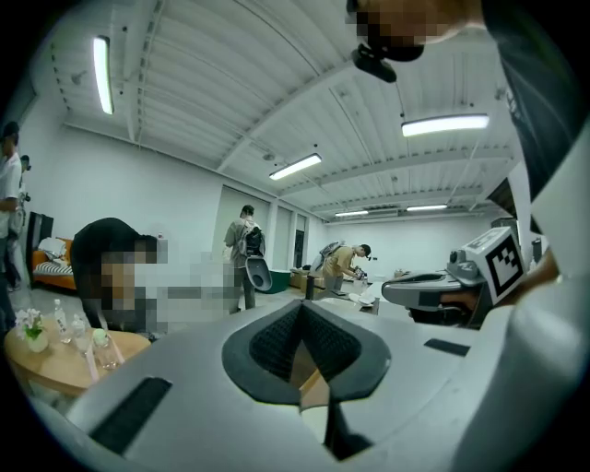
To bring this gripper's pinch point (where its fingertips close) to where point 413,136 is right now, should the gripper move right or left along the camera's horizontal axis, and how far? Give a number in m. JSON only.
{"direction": "right", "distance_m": 1.745}

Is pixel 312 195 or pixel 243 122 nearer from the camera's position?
pixel 243 122

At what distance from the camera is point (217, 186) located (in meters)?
2.841

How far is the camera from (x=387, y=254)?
13.907 feet

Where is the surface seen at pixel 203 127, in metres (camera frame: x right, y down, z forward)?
(-1.535, -1.728, 1.664)

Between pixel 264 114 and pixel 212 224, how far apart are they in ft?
7.684

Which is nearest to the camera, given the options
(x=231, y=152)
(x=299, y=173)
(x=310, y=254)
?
(x=231, y=152)

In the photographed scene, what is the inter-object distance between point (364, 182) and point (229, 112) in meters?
3.113

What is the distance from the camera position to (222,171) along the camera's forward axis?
275.8cm

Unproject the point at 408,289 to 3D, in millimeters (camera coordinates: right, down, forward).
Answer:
(140, 69, 143)

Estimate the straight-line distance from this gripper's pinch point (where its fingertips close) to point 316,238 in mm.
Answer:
5455

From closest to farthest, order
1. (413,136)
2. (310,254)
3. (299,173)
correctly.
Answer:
(413,136) → (299,173) → (310,254)

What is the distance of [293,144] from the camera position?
213.3 centimetres

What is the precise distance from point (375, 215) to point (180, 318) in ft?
18.064

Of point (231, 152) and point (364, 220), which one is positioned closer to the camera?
point (231, 152)

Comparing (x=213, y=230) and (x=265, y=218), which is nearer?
(x=213, y=230)

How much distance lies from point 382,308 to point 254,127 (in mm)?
2927

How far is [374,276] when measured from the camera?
4.433m

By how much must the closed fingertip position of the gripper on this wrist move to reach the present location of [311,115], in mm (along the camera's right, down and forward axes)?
(163, -1650, 1427)

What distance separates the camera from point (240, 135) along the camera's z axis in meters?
1.943

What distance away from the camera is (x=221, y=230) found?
9.884 ft

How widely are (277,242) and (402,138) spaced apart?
3.987 meters

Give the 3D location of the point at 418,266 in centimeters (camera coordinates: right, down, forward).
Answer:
(387.8, 104.8, 360.9)

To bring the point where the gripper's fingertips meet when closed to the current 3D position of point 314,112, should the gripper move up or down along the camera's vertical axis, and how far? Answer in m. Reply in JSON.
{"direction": "up", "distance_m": 1.658}

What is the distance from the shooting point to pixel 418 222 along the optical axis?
12.242 ft

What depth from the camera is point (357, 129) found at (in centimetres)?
163.0

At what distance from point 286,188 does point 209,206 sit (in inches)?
83.42
